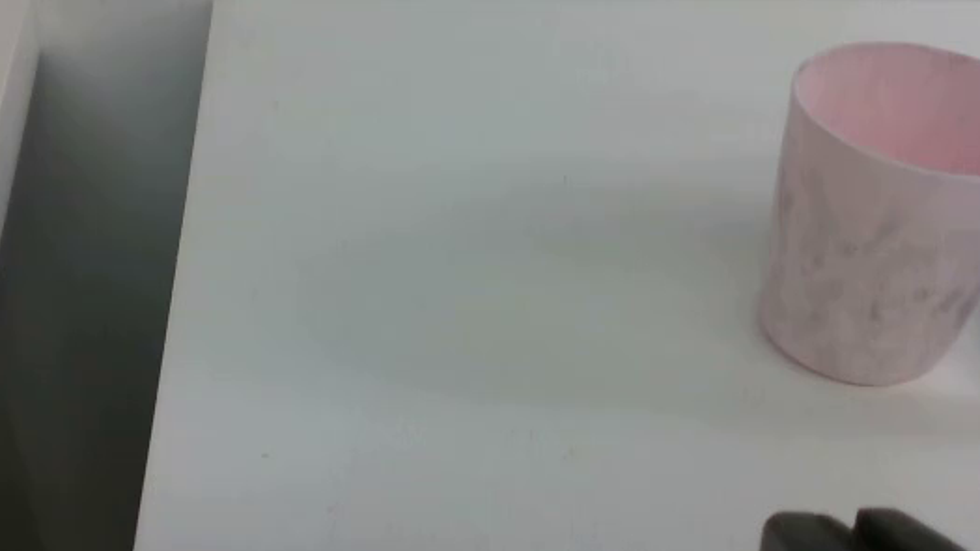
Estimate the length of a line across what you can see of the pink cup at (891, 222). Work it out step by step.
Physical span ≈ 10.5 cm
Edge pixels: (869, 386), (915, 46)
Span in the image = √((915 - 869)² + (386 - 46)²) = 343 px
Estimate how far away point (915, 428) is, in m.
0.343
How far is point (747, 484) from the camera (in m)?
0.323
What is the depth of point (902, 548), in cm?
10.0
